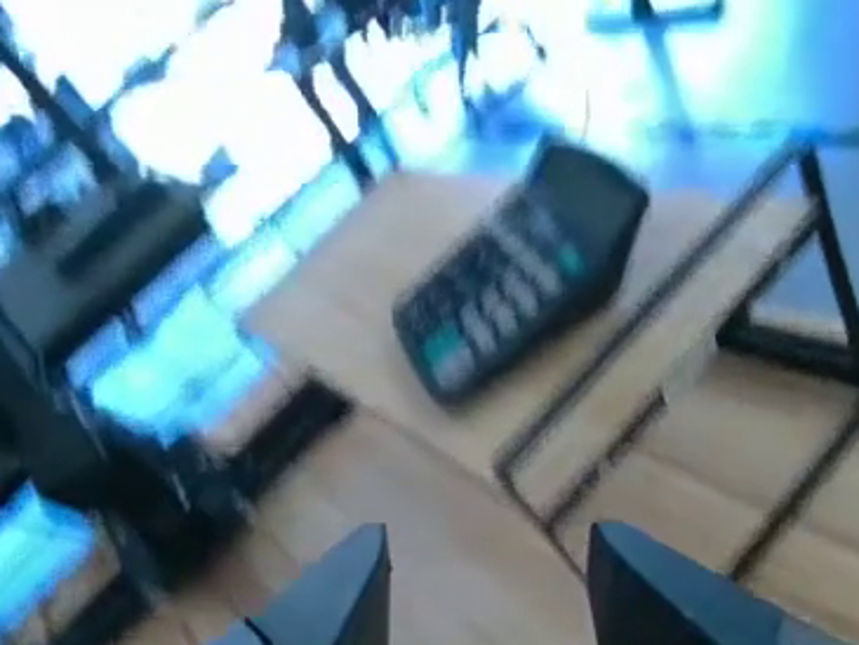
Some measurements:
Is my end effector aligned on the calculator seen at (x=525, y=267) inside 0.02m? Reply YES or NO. NO.
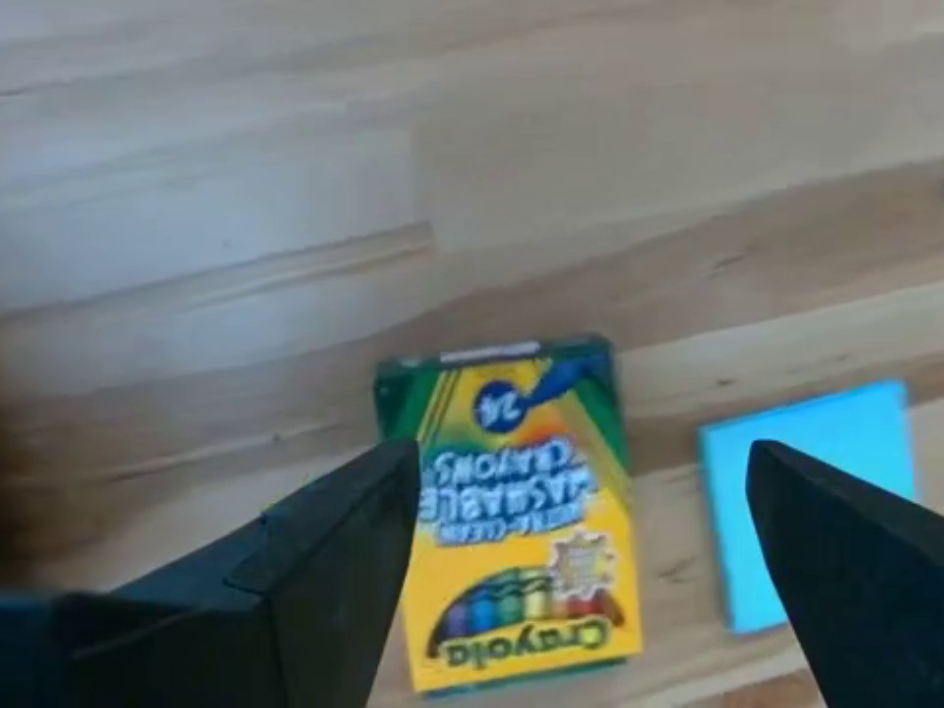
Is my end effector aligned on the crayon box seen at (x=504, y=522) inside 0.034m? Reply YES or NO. NO.
